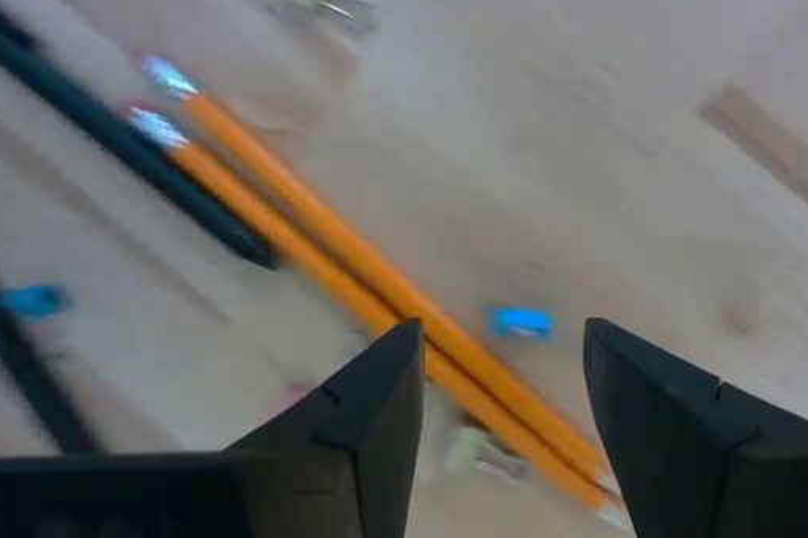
(1) Which way is the orange pencil at (328, 225) from the hand, and how far along each of the hand's axes?
Solution: left 51 mm, up 11 mm, forward 49 mm
